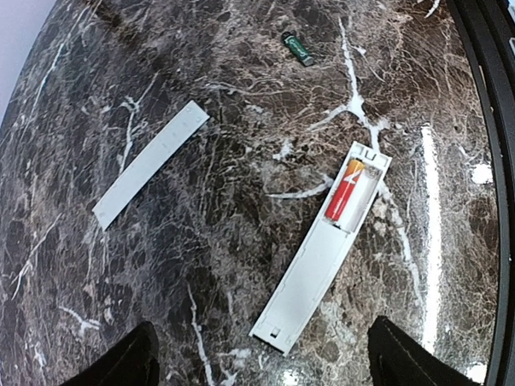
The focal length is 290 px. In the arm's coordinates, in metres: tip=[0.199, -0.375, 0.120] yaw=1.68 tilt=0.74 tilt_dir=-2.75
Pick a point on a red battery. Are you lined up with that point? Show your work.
Red battery: pixel (354, 167)
Where the gripper would land if lowered vertically: (298, 304)
Offset right in the image ≈ 0.042 m
Offset up in the image ≈ 0.087 m
Image right, in the arm's axes = (cos(yaw), sin(yaw)) = (cos(1.68), sin(1.68)) = (-0.109, 0.994)
Image up, in the arm's axes = (-sin(yaw), cos(yaw)) = (-0.994, -0.109)
Move = offset right * image right + offset up * image up = 0.042 * (-0.109, 0.994) + 0.087 * (-0.994, -0.109) = (-0.091, 0.032) m
Goal = tip + move = (0.199, -0.375) + (-0.091, 0.032) = (0.108, -0.343) m
Distance to move = sqrt((-0.091)^2 + 0.032^2) = 0.096 m
Lined up (within 0.02 m)? 0.096 >= 0.02, so no
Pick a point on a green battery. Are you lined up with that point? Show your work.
Green battery: pixel (290, 40)
Where the gripper would land if lowered vertically: (298, 304)
Offset right in the image ≈ 0.006 m (measured parallel to the ground, though from here the point appears left of the landing spot)
Offset up in the image ≈ 0.219 m
Image right, in the arm's axes = (cos(yaw), sin(yaw)) = (cos(1.68), sin(1.68)) = (-0.109, 0.994)
Image up, in the arm's axes = (-sin(yaw), cos(yaw)) = (-0.994, -0.109)
Move = offset right * image right + offset up * image up = 0.006 * (-0.109, 0.994) + 0.219 * (-0.994, -0.109) = (-0.218, -0.018) m
Goal = tip + move = (0.199, -0.375) + (-0.218, -0.018) = (-0.019, -0.393) m
Distance to move = sqrt((-0.218)^2 + (-0.018)^2) = 0.219 m
Lined up (within 0.02 m)? 0.219 >= 0.02, so no
